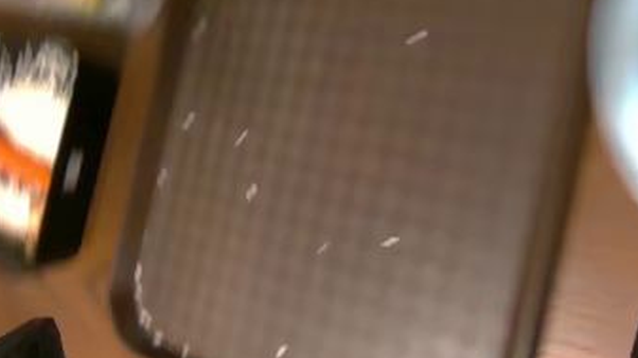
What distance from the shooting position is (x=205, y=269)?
431 millimetres

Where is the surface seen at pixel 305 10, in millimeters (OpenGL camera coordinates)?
(-8, 112, -402)

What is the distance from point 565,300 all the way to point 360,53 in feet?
0.602

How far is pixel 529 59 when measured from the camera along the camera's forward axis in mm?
321

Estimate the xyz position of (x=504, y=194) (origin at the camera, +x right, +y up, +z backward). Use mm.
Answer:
(99, -8, -324)

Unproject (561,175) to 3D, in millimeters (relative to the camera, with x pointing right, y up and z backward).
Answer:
(124, 2, -309)

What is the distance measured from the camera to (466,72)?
1.114ft

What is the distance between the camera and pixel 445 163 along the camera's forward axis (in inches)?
13.49

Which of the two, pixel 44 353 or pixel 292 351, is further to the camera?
pixel 292 351

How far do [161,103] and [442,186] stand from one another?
231 mm

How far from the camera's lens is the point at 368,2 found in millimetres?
376

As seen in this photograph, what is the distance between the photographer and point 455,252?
33.7 centimetres

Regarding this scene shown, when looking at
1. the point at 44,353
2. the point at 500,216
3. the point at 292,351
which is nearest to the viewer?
the point at 44,353

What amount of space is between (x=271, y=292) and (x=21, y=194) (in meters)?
0.279

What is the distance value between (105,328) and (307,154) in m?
0.222

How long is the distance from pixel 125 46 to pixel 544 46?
0.329 m

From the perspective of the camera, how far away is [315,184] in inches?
15.26

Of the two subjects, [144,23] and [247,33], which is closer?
[247,33]

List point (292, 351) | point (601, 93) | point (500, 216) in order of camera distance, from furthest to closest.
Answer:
point (292, 351), point (500, 216), point (601, 93)

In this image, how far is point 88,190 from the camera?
49.8 centimetres

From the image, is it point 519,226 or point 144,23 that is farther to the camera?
point 144,23

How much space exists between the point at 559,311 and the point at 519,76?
4.86 inches

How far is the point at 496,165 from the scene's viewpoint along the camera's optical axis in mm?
327
